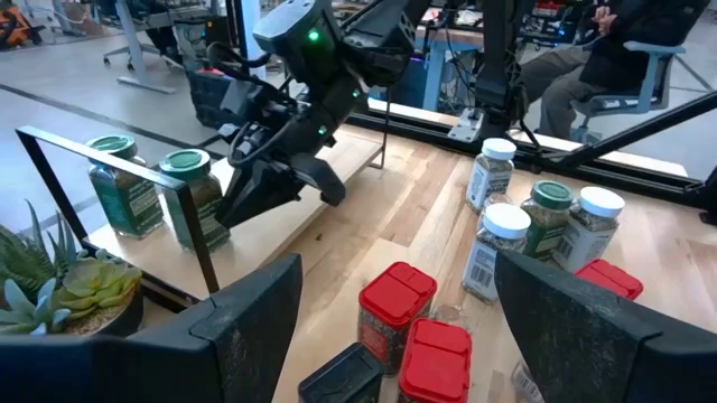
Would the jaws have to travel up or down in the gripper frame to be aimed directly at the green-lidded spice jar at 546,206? Move down.
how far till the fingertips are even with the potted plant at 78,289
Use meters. About 0.160 m.
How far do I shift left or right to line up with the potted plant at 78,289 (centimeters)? 24.6 cm to the left, approximately.
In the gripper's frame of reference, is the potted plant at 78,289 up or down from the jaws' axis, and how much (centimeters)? It's 11.3 cm down in the gripper's frame.
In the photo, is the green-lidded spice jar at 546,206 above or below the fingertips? In the photo, the green-lidded spice jar at 546,206 is above the fingertips.
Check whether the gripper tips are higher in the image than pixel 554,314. Yes.
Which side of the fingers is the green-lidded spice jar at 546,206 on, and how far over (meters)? From here, 0.202 m to the right.
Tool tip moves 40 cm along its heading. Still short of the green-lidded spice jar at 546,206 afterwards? No
